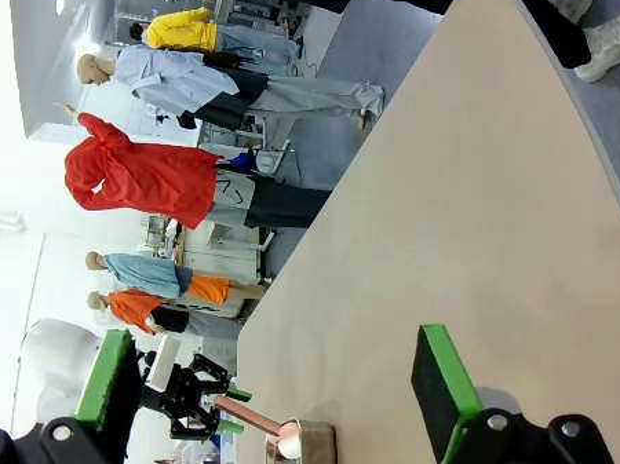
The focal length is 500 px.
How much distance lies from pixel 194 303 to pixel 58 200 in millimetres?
2068

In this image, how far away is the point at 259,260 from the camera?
4911 millimetres

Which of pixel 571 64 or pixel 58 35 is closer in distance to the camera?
pixel 571 64

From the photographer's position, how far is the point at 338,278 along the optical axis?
29.49 inches

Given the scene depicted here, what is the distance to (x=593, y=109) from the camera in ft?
4.195

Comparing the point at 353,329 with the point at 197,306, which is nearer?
the point at 353,329

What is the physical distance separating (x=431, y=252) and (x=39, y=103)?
502.1 centimetres

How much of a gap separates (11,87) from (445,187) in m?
4.529

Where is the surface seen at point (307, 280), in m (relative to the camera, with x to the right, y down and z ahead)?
(-0.003, 0.086, 0.883)

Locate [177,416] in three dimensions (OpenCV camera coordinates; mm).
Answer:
(-190, 271, 675)

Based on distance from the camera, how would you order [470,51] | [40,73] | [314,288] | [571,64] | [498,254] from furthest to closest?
[40,73], [571,64], [314,288], [470,51], [498,254]

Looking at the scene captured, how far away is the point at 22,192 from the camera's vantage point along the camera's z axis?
485.4cm

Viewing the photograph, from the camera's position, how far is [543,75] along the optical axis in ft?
1.232

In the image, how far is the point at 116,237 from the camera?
5534 mm

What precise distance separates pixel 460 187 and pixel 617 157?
100.1 centimetres

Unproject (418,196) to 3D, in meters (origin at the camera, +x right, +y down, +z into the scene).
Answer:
(0.123, -0.040, 0.557)

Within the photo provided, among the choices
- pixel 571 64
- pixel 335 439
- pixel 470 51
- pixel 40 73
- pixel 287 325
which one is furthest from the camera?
pixel 40 73

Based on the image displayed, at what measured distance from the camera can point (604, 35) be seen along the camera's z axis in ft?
3.802

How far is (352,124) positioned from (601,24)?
2.034 m

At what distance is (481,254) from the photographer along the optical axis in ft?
1.439

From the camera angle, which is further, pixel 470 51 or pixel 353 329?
pixel 353 329

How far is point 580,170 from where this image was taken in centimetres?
33.2

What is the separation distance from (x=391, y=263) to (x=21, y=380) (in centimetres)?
512.0
